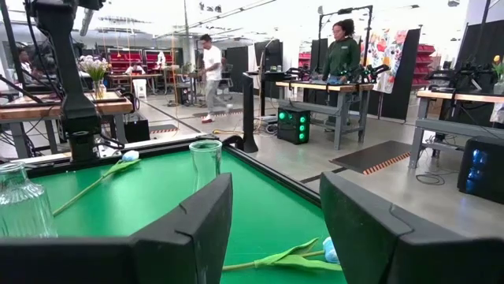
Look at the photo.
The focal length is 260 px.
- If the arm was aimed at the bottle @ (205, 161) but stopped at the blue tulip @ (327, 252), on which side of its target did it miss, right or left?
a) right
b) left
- a
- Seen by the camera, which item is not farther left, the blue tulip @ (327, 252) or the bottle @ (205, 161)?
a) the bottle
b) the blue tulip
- b
